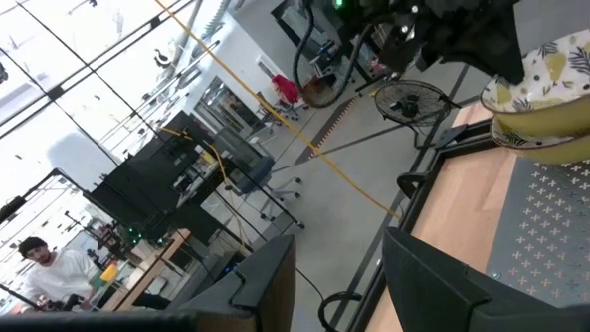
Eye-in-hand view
Does the patterned bowl @ (567, 64) lie closer than 80 centimetres to the tips of the claw?
(1) No (2) Yes
2
